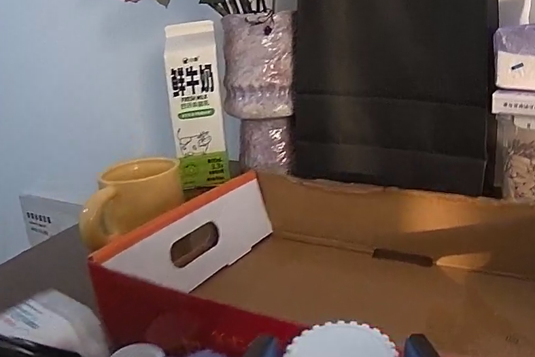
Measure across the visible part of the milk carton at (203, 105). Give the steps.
True size ~ 7.3 cm
Endpoints: (169, 109), (222, 104)
Size in pixels = sqrt((222 - 169)**2 + (109 - 104)**2) = 53 px
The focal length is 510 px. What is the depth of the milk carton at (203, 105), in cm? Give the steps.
Distance = focal length * true size / size in pixels = 510 * 7.3 / 53 = 70.2 cm
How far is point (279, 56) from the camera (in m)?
0.65
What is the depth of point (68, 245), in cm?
53.6
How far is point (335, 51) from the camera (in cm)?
61.9
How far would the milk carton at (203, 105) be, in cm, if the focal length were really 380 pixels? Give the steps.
Distance = focal length * true size / size in pixels = 380 * 7.3 / 53 = 52.3 cm
